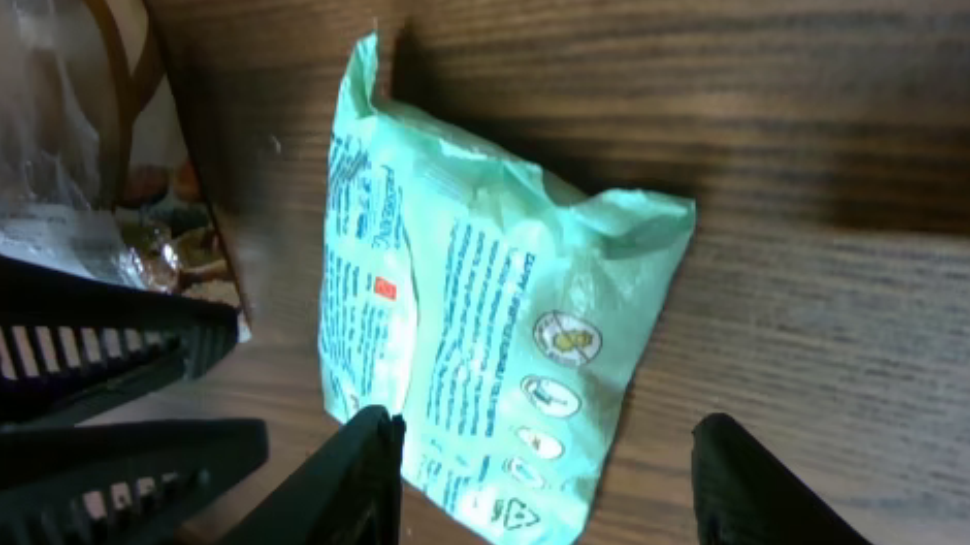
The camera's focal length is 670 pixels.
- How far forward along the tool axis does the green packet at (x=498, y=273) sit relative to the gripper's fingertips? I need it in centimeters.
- Looks like 3.1 cm.
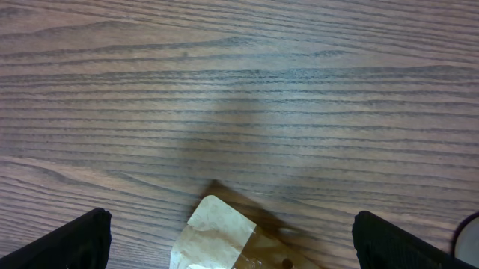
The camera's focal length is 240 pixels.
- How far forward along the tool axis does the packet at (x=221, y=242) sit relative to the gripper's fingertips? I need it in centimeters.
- Looks like 5.0 cm.
